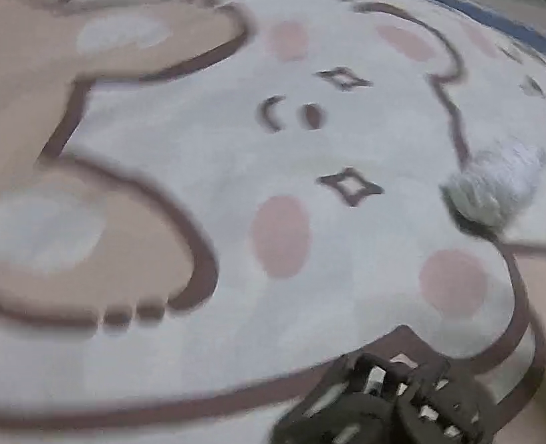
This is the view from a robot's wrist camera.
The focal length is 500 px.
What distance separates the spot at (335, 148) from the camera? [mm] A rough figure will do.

~292 millimetres

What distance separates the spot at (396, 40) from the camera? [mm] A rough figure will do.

~386 millimetres

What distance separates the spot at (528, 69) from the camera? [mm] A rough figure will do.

~444 millimetres

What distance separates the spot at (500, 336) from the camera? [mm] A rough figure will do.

~241 millimetres

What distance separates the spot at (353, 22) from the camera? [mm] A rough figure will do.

~383 millimetres

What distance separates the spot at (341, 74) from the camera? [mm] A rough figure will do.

~338 millimetres

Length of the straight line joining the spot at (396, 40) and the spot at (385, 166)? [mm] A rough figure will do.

~154 millimetres

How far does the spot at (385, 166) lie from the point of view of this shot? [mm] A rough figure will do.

~293 millimetres

